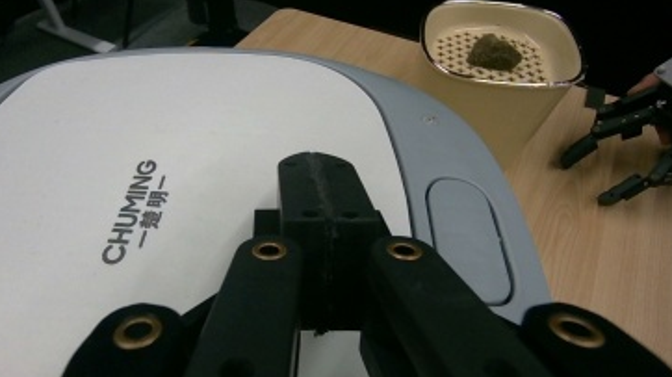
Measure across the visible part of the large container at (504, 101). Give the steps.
Real size ≈ 15.7 cm
Edge pixels: (440, 5), (550, 110)
Size in pixels = √((550 - 440)² + (110 - 5)²) = 152 px
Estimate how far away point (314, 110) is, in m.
0.15
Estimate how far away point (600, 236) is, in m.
0.40
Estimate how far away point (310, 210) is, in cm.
8.7
